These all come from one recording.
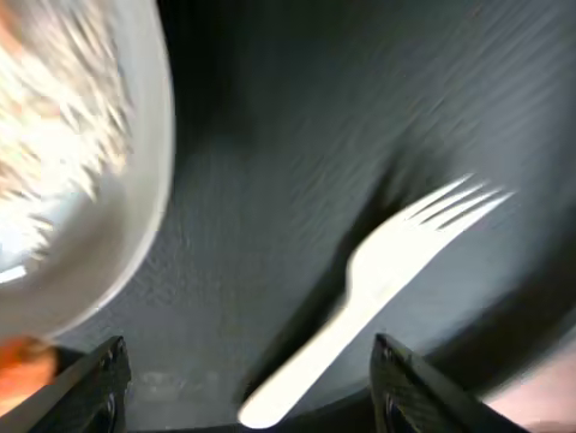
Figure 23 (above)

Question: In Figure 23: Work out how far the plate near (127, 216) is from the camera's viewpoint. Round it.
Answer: 11 centimetres

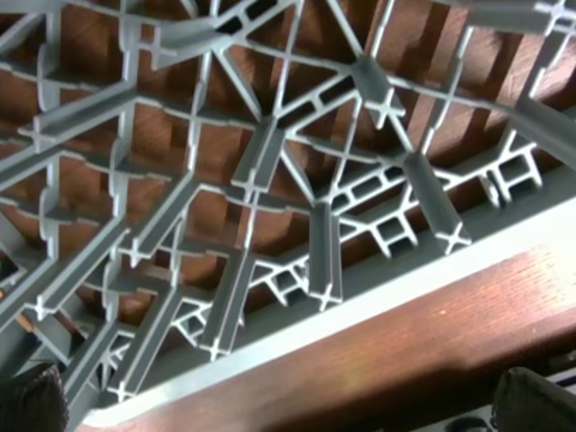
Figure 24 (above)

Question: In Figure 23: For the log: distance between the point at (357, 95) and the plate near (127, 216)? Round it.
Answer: 7 centimetres

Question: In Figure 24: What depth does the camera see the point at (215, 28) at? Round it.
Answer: 20 centimetres

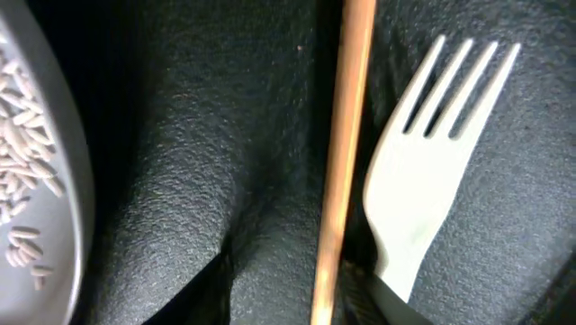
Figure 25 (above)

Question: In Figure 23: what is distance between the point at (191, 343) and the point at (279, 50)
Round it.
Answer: 13 centimetres

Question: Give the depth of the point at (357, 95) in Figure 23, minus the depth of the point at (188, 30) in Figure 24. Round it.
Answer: -8 centimetres

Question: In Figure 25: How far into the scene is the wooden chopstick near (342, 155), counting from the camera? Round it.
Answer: 8 centimetres

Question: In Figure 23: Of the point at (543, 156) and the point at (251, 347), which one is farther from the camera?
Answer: the point at (251, 347)

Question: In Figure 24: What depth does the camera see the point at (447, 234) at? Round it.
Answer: 16 centimetres

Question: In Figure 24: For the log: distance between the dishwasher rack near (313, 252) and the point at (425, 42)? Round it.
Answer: 11 centimetres

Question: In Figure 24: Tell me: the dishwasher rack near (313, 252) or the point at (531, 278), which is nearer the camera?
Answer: the dishwasher rack near (313, 252)

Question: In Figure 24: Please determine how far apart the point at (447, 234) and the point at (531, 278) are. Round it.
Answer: 15 centimetres

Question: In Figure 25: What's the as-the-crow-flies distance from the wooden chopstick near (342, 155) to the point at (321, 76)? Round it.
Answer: 2 centimetres

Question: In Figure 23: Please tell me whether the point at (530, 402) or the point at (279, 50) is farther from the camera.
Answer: the point at (530, 402)

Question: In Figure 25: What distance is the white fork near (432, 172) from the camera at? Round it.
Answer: 8 centimetres

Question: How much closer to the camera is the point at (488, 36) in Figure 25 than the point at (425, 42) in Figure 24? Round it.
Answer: 15 centimetres

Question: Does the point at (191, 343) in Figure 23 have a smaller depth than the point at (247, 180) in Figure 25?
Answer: nope

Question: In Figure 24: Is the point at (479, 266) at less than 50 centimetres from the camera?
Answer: yep

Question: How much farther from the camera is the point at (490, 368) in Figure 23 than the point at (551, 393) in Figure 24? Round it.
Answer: 13 centimetres

